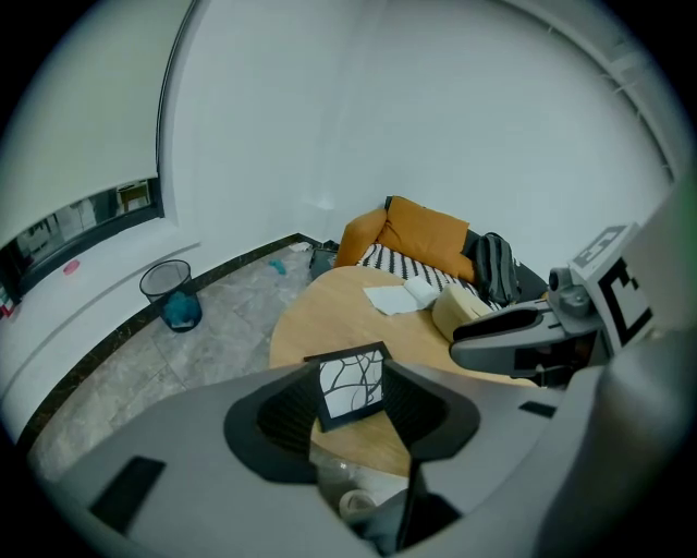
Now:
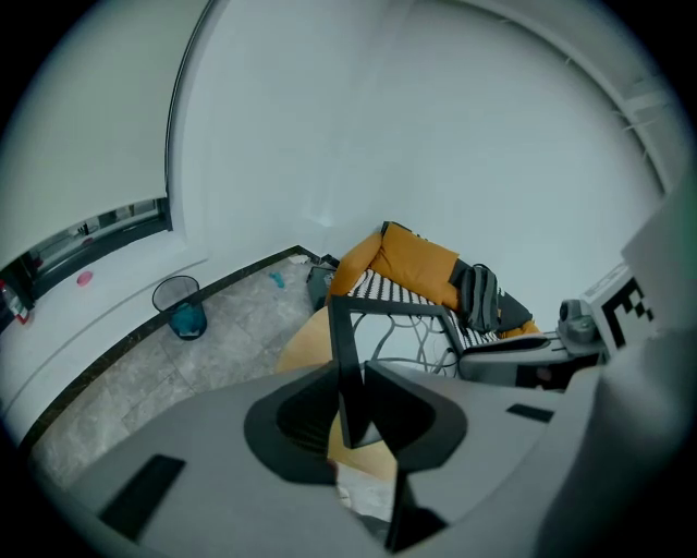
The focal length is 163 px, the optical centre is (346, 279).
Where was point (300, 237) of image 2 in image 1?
[299, 223]
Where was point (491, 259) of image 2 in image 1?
[502, 228]
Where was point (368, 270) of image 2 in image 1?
[376, 244]
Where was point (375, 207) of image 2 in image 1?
[375, 184]
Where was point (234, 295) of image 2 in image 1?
[232, 284]
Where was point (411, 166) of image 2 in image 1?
[409, 138]
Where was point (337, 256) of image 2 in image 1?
[339, 238]
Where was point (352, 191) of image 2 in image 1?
[350, 170]
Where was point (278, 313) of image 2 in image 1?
[280, 299]
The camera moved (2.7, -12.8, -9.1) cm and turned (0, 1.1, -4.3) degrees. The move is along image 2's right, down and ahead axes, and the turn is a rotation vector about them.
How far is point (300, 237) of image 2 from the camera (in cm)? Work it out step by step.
Match in image 1: (299, 223)
Lens distortion: small
Corrected for the turn = (299, 223) rotated by (0, -1.1, 4.3) degrees = (300, 219)
Parallax in y = 219 - 237 = -18 px
Pixels from centre = 219 - 279 = -60 px
Depth = (focal length · move down - pixels from centre · move ahead) / parallax = (163 · (-12.8) - (-60) · (-9.1)) / (-18) = (-2086.4 - 546) / (-18) = -2632.4 / (-18) = 146.2 cm
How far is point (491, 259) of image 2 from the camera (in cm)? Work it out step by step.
Match in image 1: (502, 228)
Lens distortion: too large to triangulate
Depth ≈ 98.4 cm
